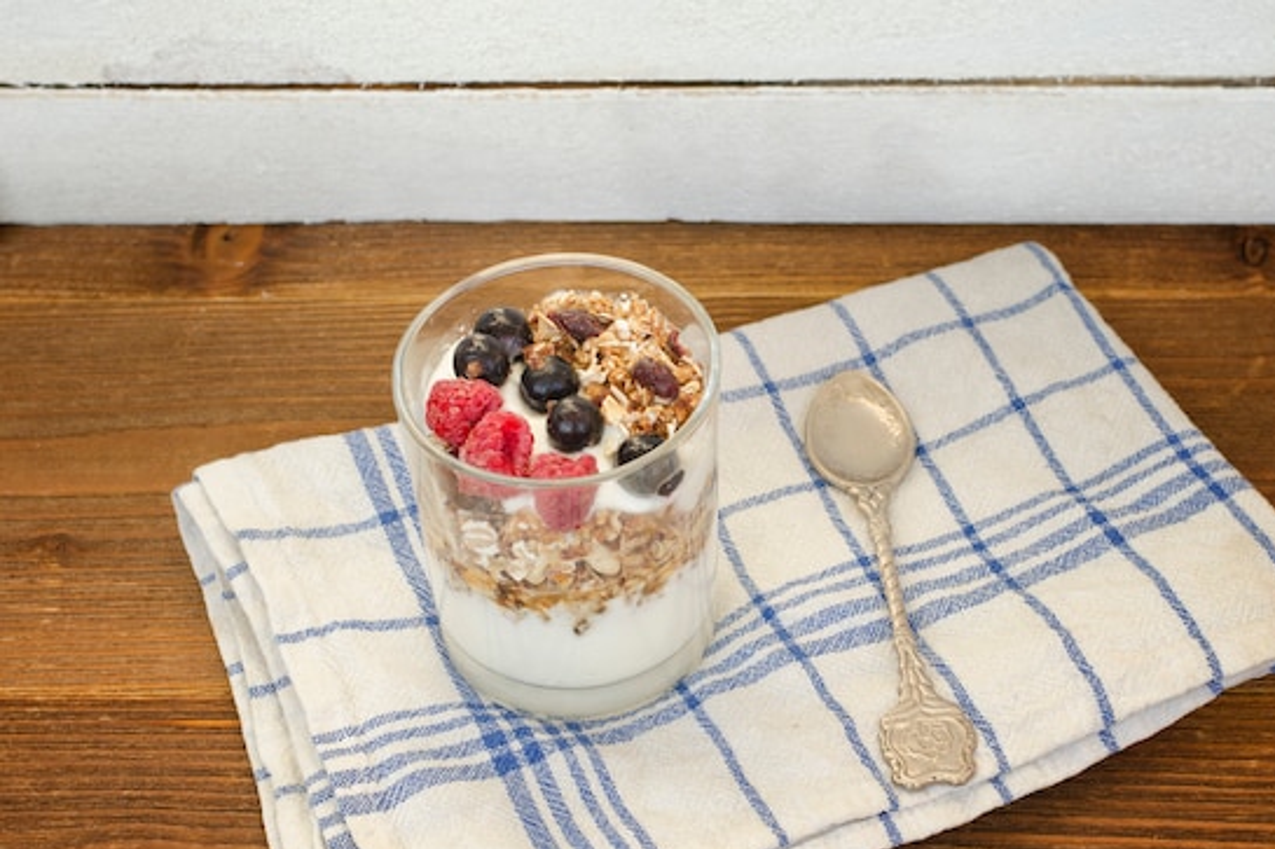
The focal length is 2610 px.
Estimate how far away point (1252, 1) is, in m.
0.760
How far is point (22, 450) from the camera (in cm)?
73.2
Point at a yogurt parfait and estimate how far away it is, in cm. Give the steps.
Location: (567, 480)
Opposite edges: (548, 256), (581, 714)
Size in pixels = sqrt((581 - 548)**2 + (714 - 256)**2) = 459 px
Real size ~ 11.1 cm
Distance = focal length * real size / size in pixels = 2610 * 11.1 / 459 = 63.1 cm
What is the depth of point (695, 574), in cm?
64.6
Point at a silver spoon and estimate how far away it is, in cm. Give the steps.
Location: (871, 475)
Opposite edges: (843, 373), (936, 780)
Size in pixels = sqrt((936 - 843)**2 + (780 - 373)**2) = 417 px
Real size ~ 11.3 cm
Distance = focal length * real size / size in pixels = 2610 * 11.3 / 417 = 70.7 cm
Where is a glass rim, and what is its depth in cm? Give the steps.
Location: (539, 265)
Opposite edges: (391, 389), (717, 344)
Size in pixels = sqrt((717 - 391)**2 + (389 - 344)**2) = 329 px
Real size ~ 7.8 cm
Distance = focal length * real size / size in pixels = 2610 * 7.8 / 329 = 61.9 cm
